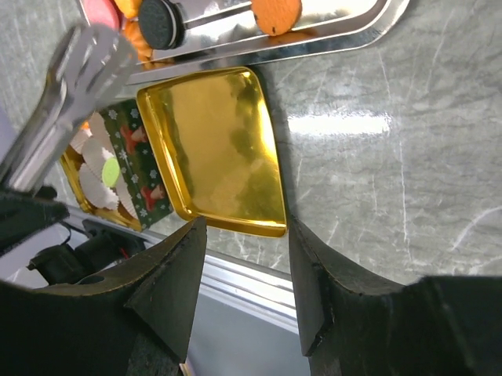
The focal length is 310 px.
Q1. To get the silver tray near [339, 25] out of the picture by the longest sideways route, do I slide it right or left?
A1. Left

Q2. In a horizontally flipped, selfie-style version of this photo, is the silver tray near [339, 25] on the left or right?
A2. Left

